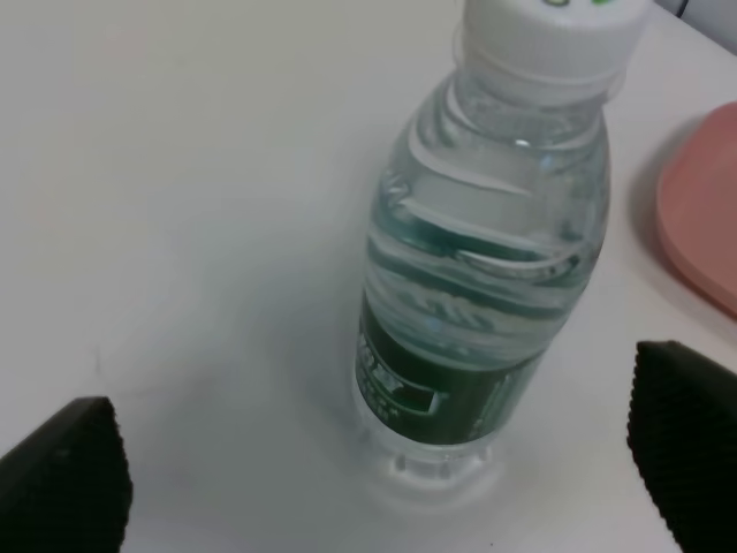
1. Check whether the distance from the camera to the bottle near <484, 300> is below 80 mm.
No
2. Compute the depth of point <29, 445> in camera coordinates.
~95 mm
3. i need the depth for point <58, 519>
~92 mm
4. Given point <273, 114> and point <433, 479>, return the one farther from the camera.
Point <273, 114>
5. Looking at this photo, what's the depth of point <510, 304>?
~168 mm
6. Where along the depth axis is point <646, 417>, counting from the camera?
~109 mm
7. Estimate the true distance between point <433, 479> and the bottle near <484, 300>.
~109 mm
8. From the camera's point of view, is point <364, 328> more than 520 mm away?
No
